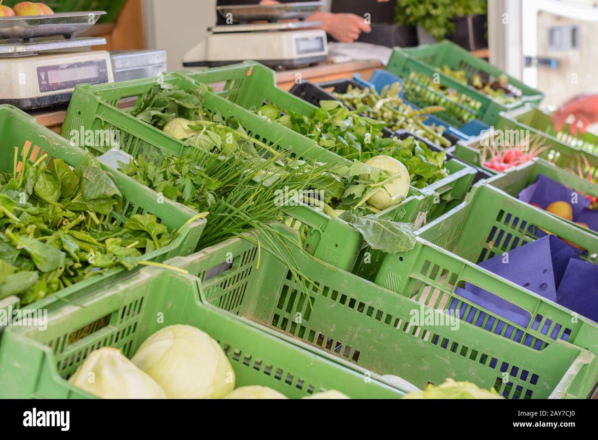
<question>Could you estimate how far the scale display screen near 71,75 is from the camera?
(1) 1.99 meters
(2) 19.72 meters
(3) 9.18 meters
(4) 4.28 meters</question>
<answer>(1)</answer>
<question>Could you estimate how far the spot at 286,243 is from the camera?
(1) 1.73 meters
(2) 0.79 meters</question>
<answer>(1)</answer>
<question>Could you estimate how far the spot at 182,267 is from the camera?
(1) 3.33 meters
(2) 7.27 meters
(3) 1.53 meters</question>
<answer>(3)</answer>
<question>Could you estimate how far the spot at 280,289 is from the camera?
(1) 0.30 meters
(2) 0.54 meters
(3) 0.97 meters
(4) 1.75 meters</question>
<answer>(4)</answer>
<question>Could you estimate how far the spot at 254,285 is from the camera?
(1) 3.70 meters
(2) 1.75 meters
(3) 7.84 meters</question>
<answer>(2)</answer>
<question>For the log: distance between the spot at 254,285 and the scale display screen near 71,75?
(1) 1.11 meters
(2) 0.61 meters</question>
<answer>(2)</answer>
